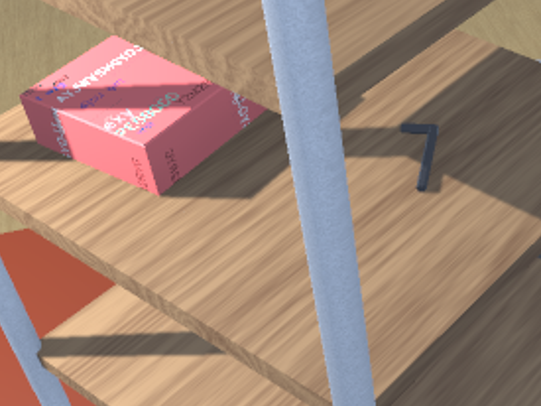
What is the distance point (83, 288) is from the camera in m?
0.843

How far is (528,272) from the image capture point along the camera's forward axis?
1.894 ft

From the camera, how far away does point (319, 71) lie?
0.821ft

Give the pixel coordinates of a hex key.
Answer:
[427, 150]

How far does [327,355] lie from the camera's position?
0.320 m

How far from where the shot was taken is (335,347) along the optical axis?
0.314 metres
